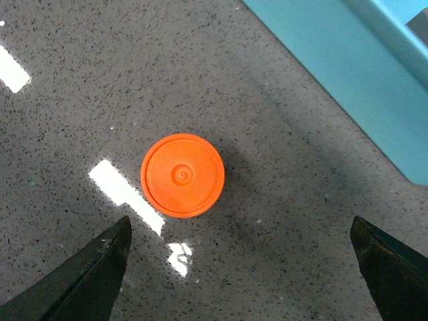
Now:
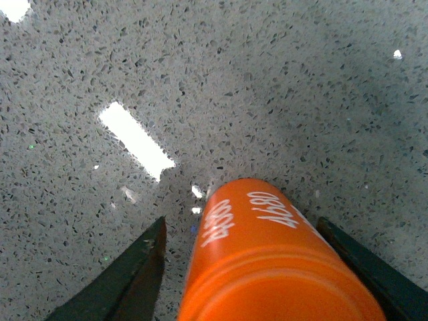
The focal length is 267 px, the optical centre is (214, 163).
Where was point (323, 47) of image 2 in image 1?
[226, 80]
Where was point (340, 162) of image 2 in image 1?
[241, 140]
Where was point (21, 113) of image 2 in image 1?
[58, 119]
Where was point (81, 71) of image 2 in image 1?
[95, 96]
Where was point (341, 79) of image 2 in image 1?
[237, 95]
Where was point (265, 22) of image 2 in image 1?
[194, 69]
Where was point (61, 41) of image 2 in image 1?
[85, 81]
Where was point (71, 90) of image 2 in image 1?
[88, 106]
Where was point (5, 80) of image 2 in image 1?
[51, 102]
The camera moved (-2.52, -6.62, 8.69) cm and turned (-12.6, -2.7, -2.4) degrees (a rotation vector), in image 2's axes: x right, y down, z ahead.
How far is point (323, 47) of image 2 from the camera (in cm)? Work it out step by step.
Match in image 1: (226, 80)
Lens distortion: small
Without the rotation = (226, 80) rotated by (12.6, 2.7, 2.4) degrees = (246, 10)
Disparity in x = 246 − 323 = -77 px
Pixels from centre = 246 − 214 = 32 px
Depth = (focal length × move right − pixels from centre × move ahead) ÷ disparity = (267 × (-2.52) − 32 × 8.69) ÷ (-77) = (-672.84 − 278.08) ÷ (-77) = -950.92 ÷ (-77) = 12.3 cm
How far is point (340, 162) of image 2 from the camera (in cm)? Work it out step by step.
Match in image 1: (241, 140)
Lens distortion: small
Without the rotation = (241, 140) rotated by (12.6, 2.7, 2.4) degrees = (258, 80)
Disparity in x = 258 − 340 = -82 px
Pixels from centre = 258 − 214 = 44 px
Depth = (focal length × move right − pixels from centre × move ahead) ÷ disparity = (267 × (-2.52) − 44 × 8.69) ÷ (-82) = (-672.84 − 382.36) ÷ (-82) = -1055.2 ÷ (-82) = 12.9 cm
